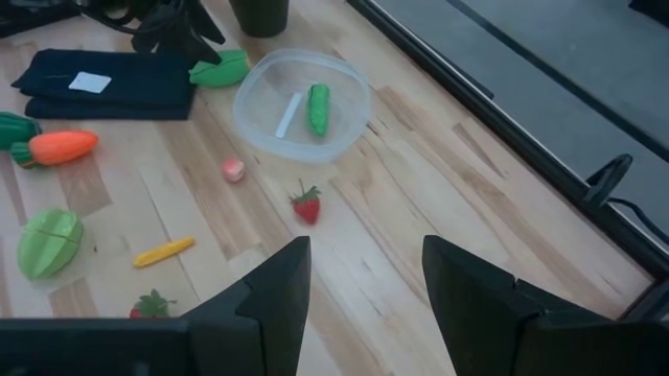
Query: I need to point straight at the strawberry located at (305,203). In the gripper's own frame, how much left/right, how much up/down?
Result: 0.046 meters to the left / 0.100 meters down
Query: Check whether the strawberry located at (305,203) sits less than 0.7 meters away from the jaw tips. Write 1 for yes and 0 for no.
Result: 1
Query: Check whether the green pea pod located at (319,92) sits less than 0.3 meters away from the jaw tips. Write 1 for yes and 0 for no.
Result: 0
